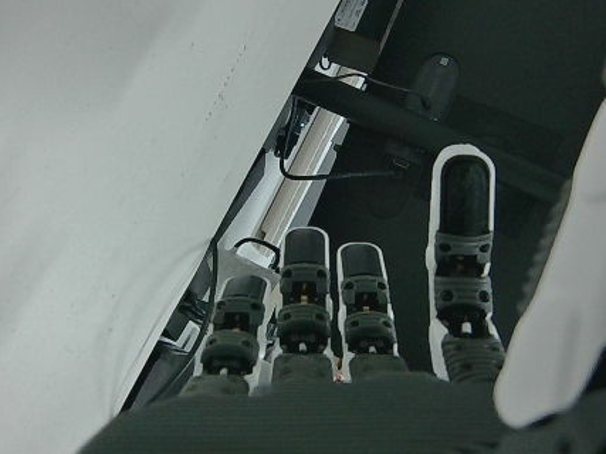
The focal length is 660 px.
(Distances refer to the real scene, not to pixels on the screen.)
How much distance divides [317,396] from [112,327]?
0.33 metres

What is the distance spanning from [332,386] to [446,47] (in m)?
0.67

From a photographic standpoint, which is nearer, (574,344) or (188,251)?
(574,344)

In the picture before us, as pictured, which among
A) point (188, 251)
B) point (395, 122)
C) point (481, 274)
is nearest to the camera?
point (481, 274)

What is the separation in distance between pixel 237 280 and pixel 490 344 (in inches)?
3.12

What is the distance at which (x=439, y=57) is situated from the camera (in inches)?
28.29

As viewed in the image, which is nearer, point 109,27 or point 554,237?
point 554,237

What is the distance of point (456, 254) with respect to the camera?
0.682ft

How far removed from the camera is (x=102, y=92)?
0.922 ft

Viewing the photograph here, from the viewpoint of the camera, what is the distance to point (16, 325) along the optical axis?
11.85 inches

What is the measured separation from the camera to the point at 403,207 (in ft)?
2.39

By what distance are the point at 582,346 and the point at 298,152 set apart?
0.87 metres

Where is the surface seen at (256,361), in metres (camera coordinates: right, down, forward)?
(-0.012, 0.035, 0.176)

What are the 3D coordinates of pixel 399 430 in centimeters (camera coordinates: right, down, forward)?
(1.3, 2.8, 9.2)

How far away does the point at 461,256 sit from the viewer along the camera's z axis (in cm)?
20.7

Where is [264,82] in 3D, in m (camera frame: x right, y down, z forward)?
(-0.028, -0.104, 0.470)

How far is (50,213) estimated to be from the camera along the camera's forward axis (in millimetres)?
285

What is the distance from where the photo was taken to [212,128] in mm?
413

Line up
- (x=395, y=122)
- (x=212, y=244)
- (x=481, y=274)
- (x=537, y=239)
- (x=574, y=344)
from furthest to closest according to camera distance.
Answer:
1. (x=537, y=239)
2. (x=395, y=122)
3. (x=212, y=244)
4. (x=481, y=274)
5. (x=574, y=344)

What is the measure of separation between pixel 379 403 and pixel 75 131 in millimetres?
217

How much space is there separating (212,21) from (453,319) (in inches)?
8.62

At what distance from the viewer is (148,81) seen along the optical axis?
1.023 feet

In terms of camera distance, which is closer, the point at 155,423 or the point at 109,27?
the point at 155,423
